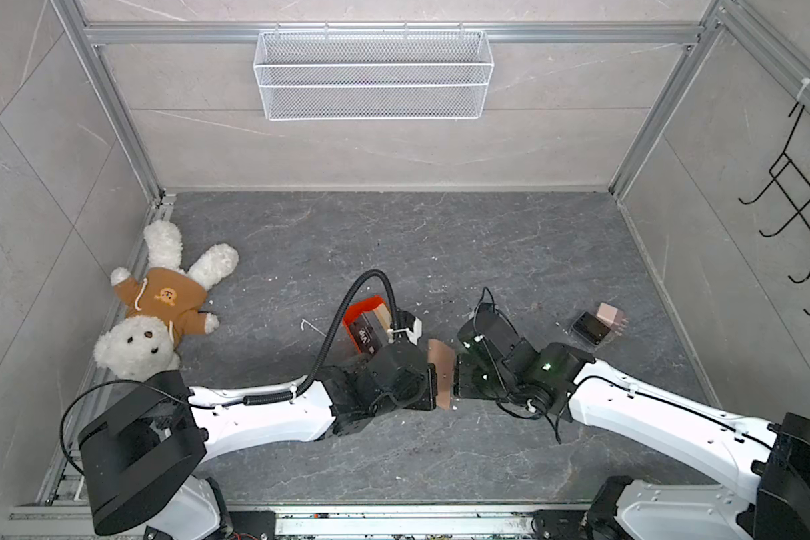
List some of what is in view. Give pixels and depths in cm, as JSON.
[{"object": "small black pink box", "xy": [595, 329], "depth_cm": 96.0}, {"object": "white wire mesh basket", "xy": [433, 89], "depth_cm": 100.4}]
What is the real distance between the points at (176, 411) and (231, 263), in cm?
55.7
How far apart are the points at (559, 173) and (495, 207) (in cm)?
20.1
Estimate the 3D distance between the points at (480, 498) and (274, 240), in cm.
67.1
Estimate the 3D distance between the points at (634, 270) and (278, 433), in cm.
90.1
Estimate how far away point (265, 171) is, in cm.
123.3
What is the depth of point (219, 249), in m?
1.016
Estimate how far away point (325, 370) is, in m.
0.623
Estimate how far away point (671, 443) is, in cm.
48.7
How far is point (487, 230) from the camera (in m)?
1.153
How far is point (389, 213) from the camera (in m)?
1.187
